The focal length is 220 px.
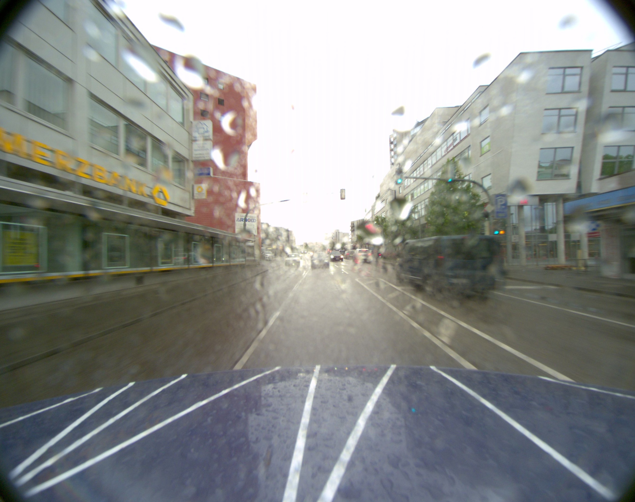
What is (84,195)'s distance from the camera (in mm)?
7714

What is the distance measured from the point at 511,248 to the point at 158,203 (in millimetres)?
12191

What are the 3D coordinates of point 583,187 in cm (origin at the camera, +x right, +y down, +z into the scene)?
(2693, -668, 2264)

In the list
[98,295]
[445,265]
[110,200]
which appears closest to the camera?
[445,265]

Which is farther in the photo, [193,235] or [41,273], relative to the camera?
[193,235]

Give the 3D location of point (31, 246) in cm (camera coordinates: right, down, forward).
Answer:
(-760, -17, 591)

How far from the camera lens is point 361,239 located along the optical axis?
77.6 metres

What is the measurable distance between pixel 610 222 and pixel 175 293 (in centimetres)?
1822

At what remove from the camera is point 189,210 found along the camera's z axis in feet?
40.5

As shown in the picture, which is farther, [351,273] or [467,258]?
[351,273]

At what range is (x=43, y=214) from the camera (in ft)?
19.4

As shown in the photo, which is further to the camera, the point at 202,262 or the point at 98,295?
the point at 202,262

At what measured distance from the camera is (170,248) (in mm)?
10973

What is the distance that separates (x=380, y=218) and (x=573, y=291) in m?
52.5

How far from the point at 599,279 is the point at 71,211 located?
19741mm

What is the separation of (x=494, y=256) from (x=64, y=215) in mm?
11704

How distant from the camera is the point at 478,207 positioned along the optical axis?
2407 centimetres

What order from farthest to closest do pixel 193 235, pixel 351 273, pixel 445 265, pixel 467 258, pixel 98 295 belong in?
pixel 351 273
pixel 193 235
pixel 98 295
pixel 445 265
pixel 467 258

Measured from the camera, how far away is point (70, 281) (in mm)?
6526

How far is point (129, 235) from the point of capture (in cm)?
987

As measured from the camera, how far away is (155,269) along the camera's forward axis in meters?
11.3

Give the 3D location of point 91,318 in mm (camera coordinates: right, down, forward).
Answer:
(-5898, 1687, 5796)

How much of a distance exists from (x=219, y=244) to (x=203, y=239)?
2028 millimetres
